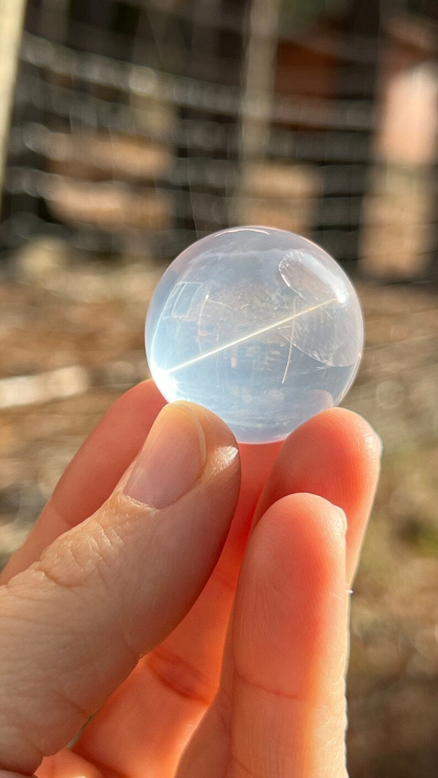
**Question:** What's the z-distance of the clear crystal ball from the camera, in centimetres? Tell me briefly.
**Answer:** It's about 14.2 centimetres away.

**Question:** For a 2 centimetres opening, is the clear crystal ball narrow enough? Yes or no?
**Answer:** No.

